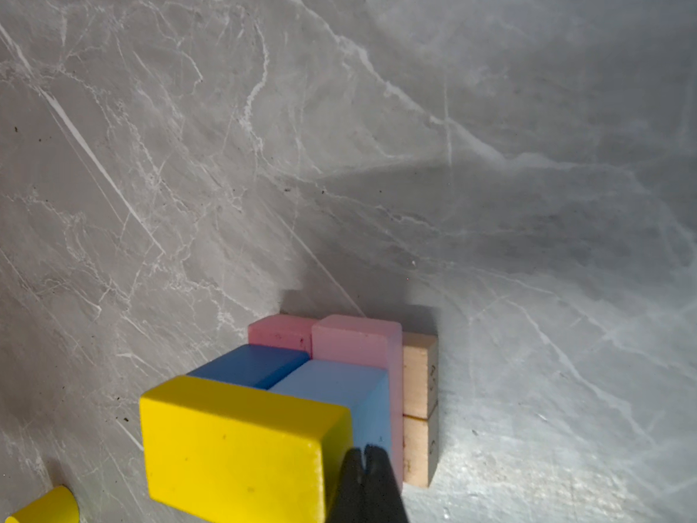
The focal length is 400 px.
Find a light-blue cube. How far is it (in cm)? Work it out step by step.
Pixel: (352, 386)
Edges: (273, 385), (390, 412)
Span in the image = √((390 − 273)² + (412 − 385)²) = 120 px
True span ≈ 3.7 cm
Depth = focal length × true span / span in the image = 400 × 3.7 / 120 = 12.3 cm
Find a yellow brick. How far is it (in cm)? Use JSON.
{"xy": [243, 450], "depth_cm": 9.7}
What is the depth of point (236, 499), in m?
0.099
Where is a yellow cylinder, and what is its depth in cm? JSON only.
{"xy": [47, 519], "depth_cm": 26.2}
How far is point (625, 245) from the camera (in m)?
0.122
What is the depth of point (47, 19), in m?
0.233
